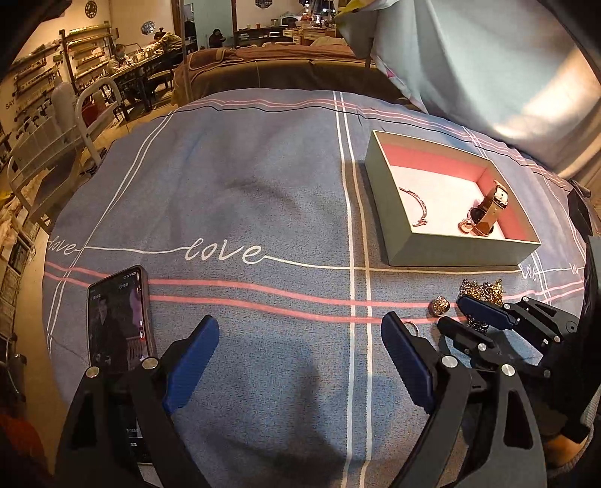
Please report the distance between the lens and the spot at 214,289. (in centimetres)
Around 16.5cm
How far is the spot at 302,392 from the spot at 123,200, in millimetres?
Around 281mm
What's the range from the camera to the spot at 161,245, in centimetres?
Around 18.7cm
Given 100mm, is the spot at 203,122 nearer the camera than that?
No
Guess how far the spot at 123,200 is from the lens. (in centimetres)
Around 21.6cm
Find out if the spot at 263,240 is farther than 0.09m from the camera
Yes
